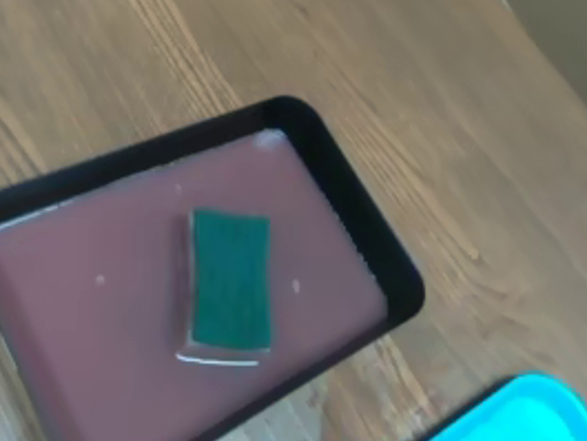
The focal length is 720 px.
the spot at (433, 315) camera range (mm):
563
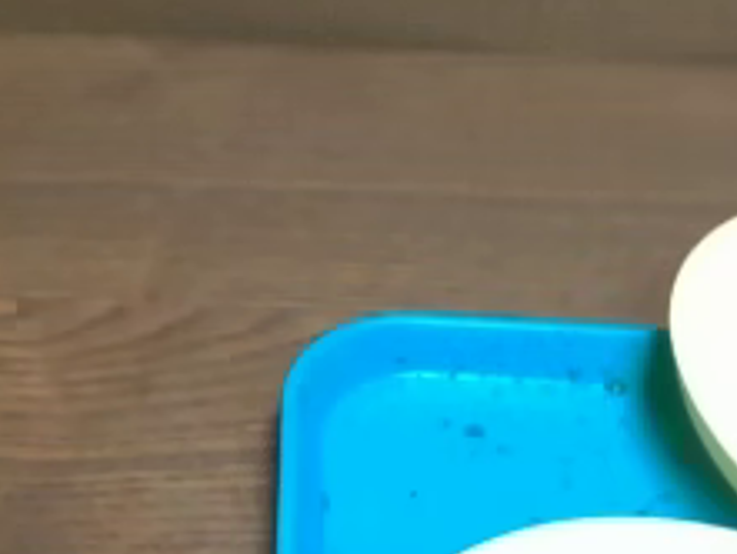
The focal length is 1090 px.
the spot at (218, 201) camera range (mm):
464
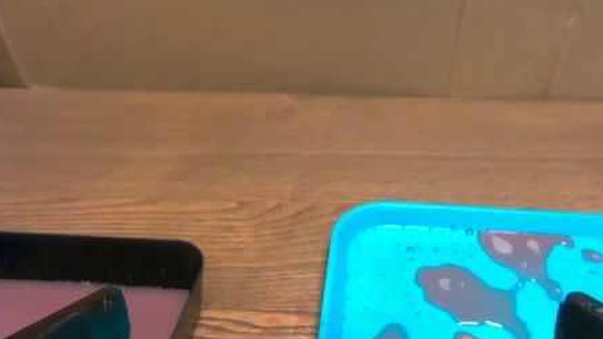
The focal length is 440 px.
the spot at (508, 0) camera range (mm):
528
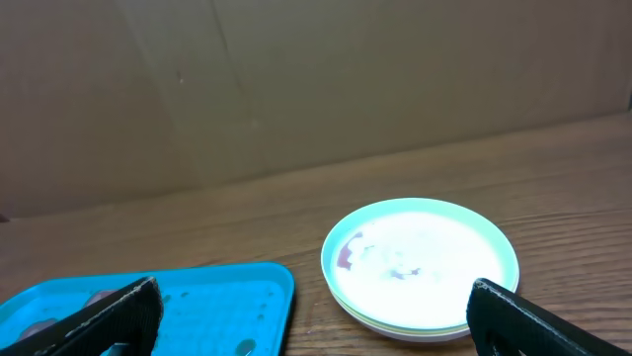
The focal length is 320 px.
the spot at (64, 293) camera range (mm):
441
